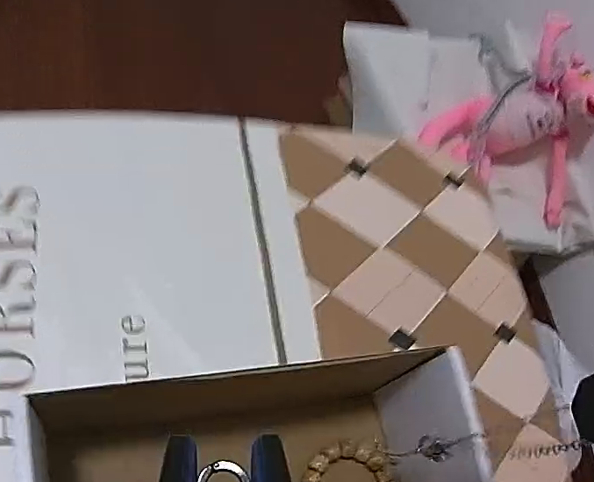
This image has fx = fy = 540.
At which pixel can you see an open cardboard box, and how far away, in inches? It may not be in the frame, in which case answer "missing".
[466, 417], 8 inches
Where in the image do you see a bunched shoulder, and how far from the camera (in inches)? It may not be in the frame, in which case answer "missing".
missing
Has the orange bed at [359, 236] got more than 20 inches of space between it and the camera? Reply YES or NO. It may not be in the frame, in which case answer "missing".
missing
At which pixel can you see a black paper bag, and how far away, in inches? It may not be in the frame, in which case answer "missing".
missing
